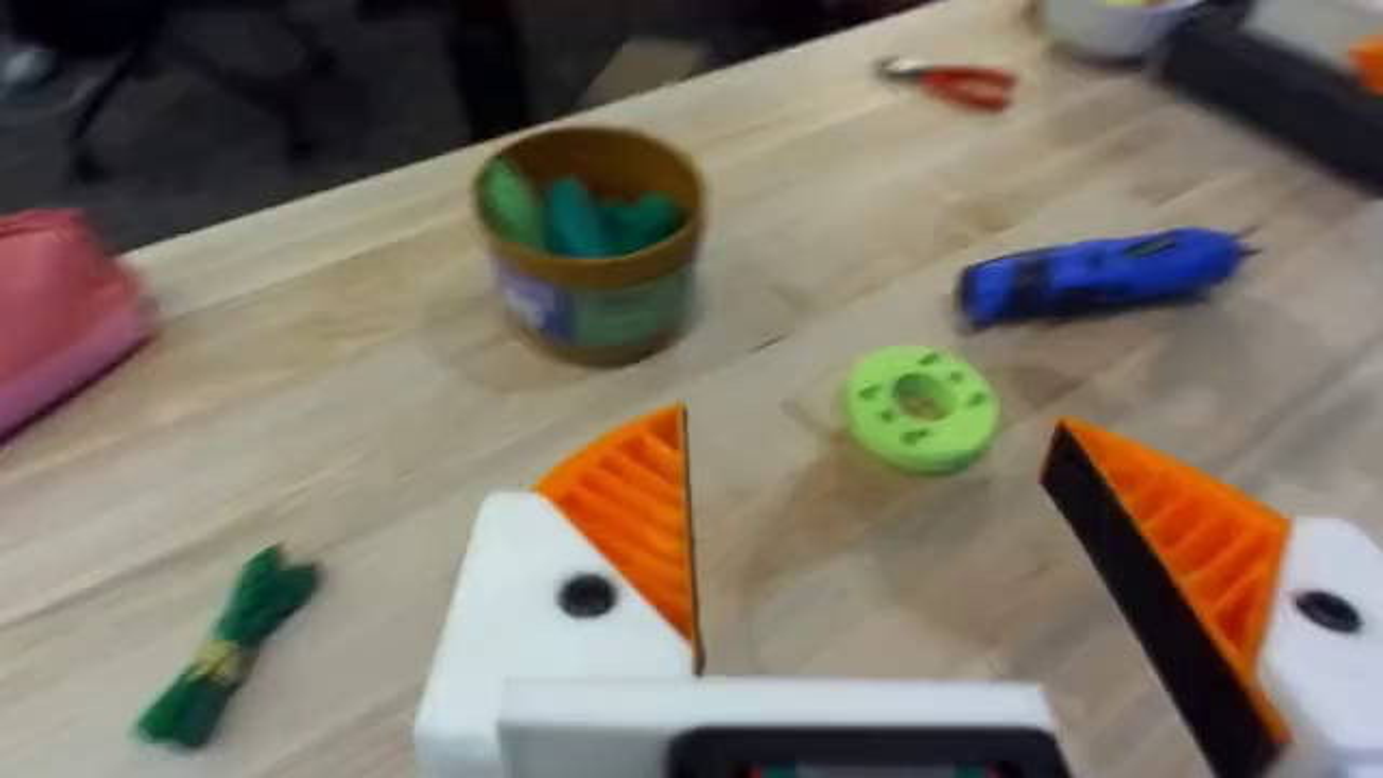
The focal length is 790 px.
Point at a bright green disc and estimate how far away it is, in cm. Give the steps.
Pixel: (919, 398)
Edge pixels: (848, 386), (992, 433)
Size in the image = sqrt((992 - 848)**2 + (433 - 386)**2) = 151 px
Actual size ~ 8.6 cm
Distance = focal length * actual size / size in the image = 790 * 8.6 / 151 = 45.0 cm
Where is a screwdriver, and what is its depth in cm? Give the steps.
Pixel: (1088, 277)
Edge pixels: (1100, 240), (1111, 311)
Size in the image = sqrt((1111 - 1100)**2 + (311 - 240)**2) = 72 px
Actual size ~ 4.9 cm
Distance = focal length * actual size / size in the image = 790 * 4.9 / 72 = 53.8 cm
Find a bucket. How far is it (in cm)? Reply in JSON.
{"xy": [597, 305], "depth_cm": 45.4}
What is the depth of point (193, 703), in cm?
35.5
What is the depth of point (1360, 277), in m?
0.58
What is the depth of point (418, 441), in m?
0.47
